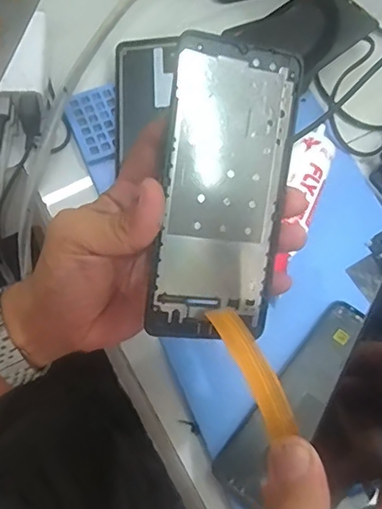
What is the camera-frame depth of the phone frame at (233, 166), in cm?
29.0
